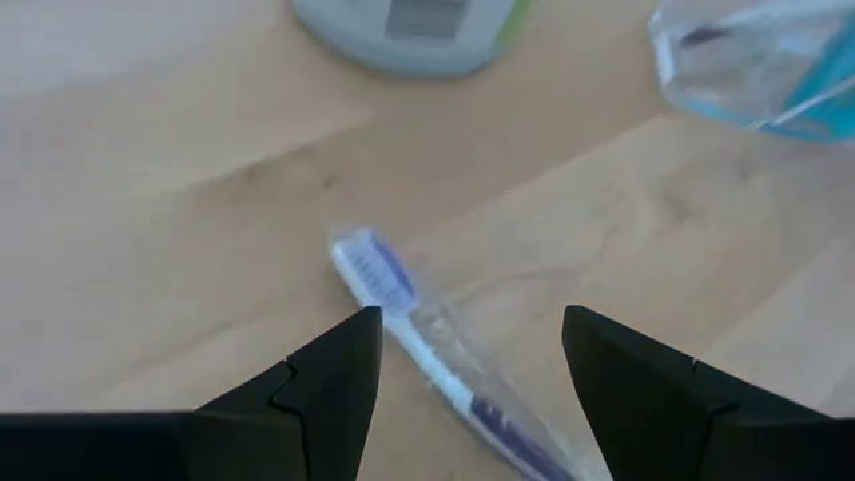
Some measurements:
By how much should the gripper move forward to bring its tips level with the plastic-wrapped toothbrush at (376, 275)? Approximately 1.0in
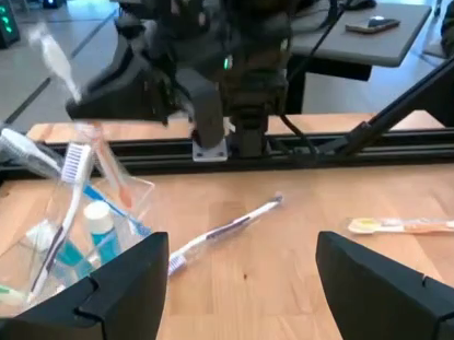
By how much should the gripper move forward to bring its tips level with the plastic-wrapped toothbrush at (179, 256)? Approximately 9.2in
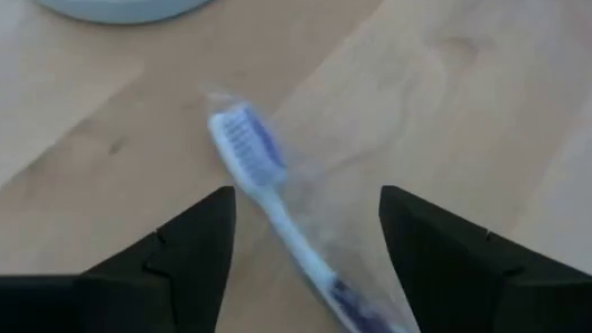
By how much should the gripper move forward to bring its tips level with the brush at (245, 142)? Approximately 0.6in
